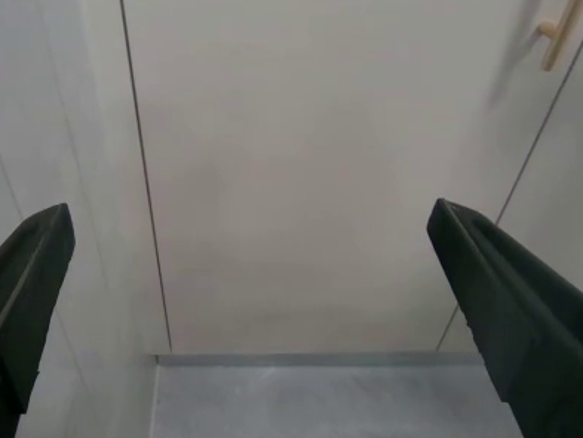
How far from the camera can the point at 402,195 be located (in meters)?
0.59

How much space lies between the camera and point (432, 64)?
1.598 ft

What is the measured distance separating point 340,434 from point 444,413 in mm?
173

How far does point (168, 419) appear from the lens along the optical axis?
702 mm

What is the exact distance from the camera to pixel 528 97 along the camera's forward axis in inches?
20.69

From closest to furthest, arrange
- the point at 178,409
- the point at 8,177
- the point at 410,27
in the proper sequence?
the point at 8,177 < the point at 410,27 < the point at 178,409

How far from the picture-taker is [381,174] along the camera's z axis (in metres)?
0.56

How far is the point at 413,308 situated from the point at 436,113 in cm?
30.4

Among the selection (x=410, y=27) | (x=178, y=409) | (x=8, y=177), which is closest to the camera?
(x=8, y=177)

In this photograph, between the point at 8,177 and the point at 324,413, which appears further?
the point at 324,413

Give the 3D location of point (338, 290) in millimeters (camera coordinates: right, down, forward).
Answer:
(62, 96, 671)

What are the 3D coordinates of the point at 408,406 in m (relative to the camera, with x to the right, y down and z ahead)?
(0.182, 0.296, 0.790)

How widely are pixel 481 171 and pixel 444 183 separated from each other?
0.04m

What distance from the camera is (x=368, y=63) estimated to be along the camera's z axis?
1.564 feet

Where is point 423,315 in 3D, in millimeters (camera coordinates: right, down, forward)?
(187, 140, 733)

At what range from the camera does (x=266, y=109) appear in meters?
0.49

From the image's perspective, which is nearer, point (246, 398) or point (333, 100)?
point (333, 100)

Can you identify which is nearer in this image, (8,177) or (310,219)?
(8,177)

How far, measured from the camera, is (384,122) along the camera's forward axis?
52.1 centimetres

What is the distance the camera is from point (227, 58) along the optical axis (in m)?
0.45

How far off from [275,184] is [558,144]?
30.5 centimetres

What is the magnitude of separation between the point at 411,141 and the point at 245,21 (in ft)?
0.71

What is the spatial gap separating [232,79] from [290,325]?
15.03 inches
